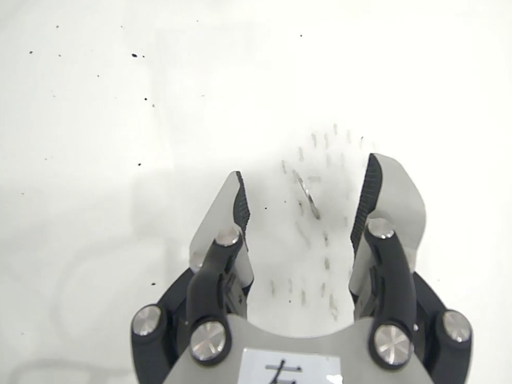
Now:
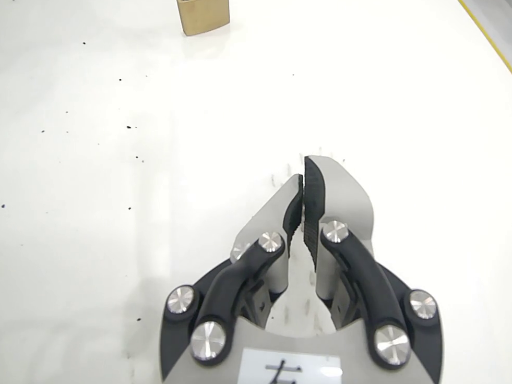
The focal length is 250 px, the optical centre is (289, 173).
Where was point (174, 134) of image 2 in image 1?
[190, 72]
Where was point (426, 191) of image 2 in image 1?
[483, 186]
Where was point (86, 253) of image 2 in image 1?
[92, 209]
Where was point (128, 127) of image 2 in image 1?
[133, 55]
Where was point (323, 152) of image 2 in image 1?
[375, 120]
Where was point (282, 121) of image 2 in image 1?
[330, 69]
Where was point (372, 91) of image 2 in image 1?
[456, 40]
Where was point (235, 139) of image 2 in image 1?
[267, 88]
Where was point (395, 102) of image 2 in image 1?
[481, 61]
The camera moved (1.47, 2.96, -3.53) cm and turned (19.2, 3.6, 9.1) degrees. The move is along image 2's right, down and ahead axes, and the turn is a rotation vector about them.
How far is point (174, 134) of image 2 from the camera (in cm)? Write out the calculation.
In image 1: (190, 72)
Lens distortion: small
Corrected for the turn = (190, 72) rotated by (-19.2, -3.6, -9.1) degrees = (170, 176)
Parallax in y = 176 - 134 = 42 px
Pixels from centre = 176 - 173 = 3 px
Depth = (focal length · move down - pixels from centre · move ahead) / parallax = (250 · 2.96 - 3 · (-3.53)) / 42 = (740 - (-10.59)) / 42 = 750.59 / 42 = 17.9 cm
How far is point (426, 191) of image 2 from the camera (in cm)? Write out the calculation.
In image 1: (483, 186)
Lens distortion: too large to triangulate
Depth by eye ≈ 19.9 cm
